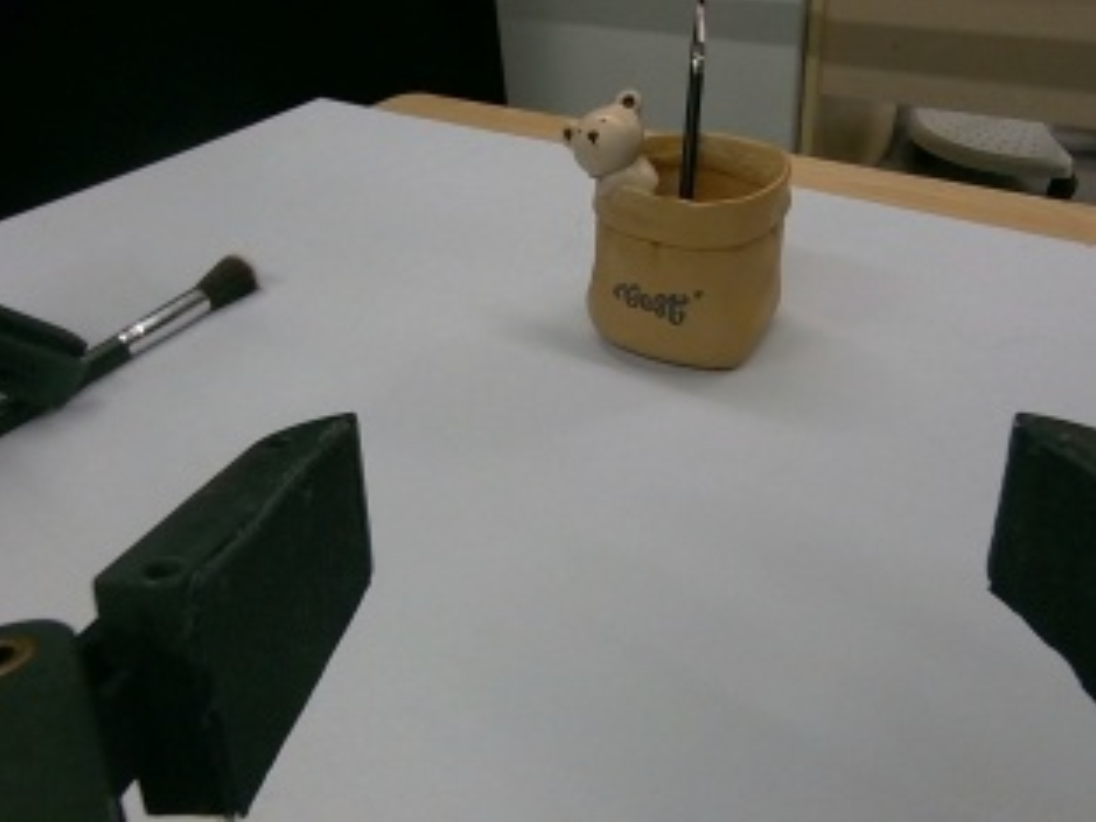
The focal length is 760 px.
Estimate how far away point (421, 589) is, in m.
0.243
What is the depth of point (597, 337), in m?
0.349
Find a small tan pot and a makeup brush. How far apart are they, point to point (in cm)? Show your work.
Small tan pot: pixel (681, 292), depth ~ 29.6 cm
Makeup brush: pixel (229, 281), depth ~ 39.0 cm
Difference in the image plane ~ 22.5 cm
Depth difference = 39.0 - 29.6 = 9.4 cm
Straight-line distance = sqrt(difference in the image plane**2 + depth difference**2) = sqrt(22.5**2 + 9.4**2) = 24.4 cm
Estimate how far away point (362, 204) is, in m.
0.484
